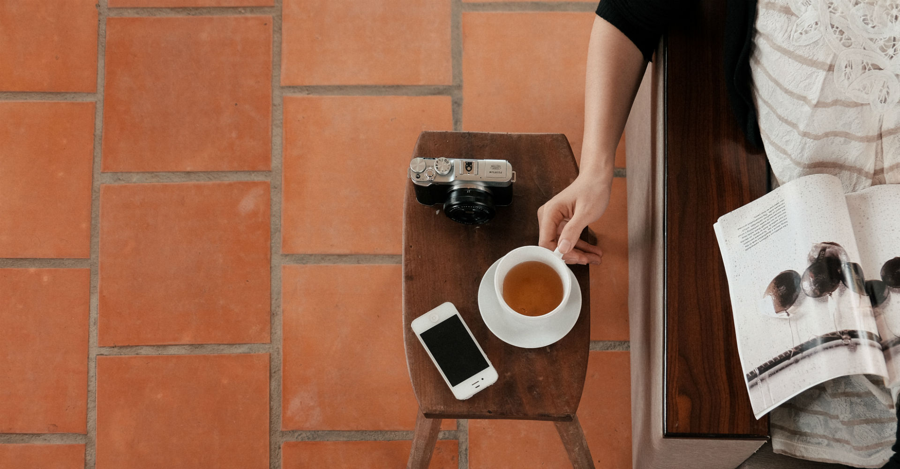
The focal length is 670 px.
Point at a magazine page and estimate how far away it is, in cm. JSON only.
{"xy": [798, 291], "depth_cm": 72.2}
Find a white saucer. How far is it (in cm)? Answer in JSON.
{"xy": [523, 330], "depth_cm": 82.5}
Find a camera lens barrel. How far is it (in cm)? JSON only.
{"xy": [470, 204], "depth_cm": 80.5}
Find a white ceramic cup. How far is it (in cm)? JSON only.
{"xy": [525, 257], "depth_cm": 80.6}
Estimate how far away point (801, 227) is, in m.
0.73
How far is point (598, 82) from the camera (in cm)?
84.1
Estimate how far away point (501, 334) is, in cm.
82.6
